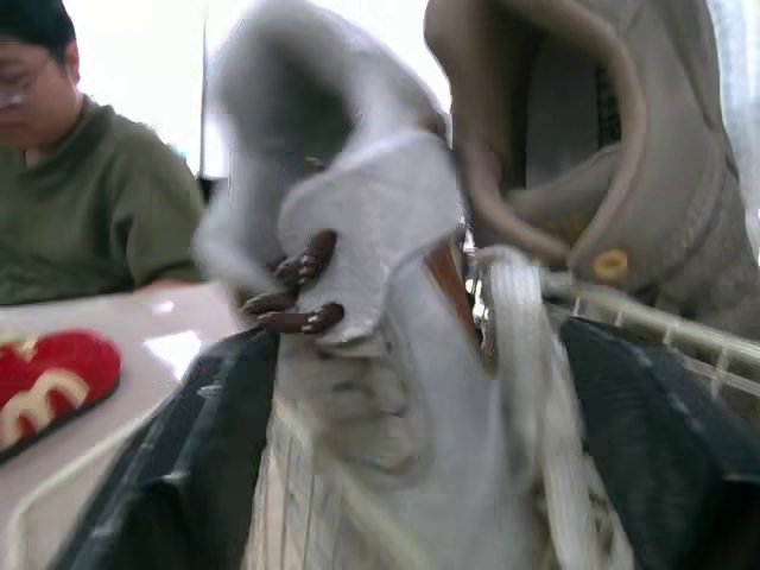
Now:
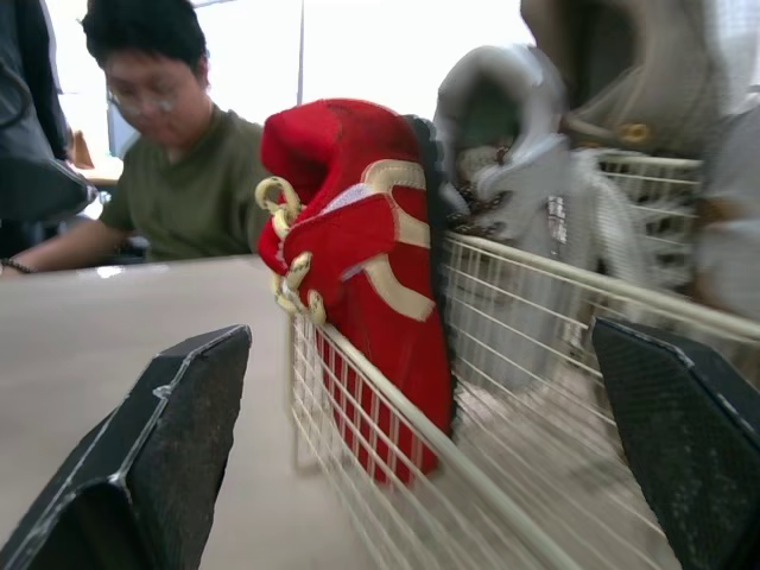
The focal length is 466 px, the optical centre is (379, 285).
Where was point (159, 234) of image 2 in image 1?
[17, 254]
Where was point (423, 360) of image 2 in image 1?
out of view
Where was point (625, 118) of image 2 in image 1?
[597, 238]
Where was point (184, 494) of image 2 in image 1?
on the gripper
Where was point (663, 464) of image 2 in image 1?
on the gripper
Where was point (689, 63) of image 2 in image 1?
[700, 155]
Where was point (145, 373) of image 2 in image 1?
on the gripper
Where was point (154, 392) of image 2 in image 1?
on the gripper
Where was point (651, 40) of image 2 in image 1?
[639, 110]
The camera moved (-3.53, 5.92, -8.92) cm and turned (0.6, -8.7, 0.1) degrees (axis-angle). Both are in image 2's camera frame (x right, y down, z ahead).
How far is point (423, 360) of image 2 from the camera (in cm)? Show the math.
In image 1: out of view, so can't triangulate
Depth by eye ≈ 17.7 cm
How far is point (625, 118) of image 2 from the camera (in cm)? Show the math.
In image 1: (597, 238)
Lens distortion: small
Corrected for the turn = (597, 238) rotated by (-0.6, 8.7, -0.1) degrees = (690, 238)
Disparity in y = 238 - 118 = 120 px
Pixels from centre = 238 - 285 = -47 px
Depth = (focal length × move down - pixels from centre × move ahead) / disparity = (466 × 5.92 - (-47) × (-8.92)) / 120 = (2758.72 - 419.24) / 120 = 2339.48 / 120 = 19.5 cm
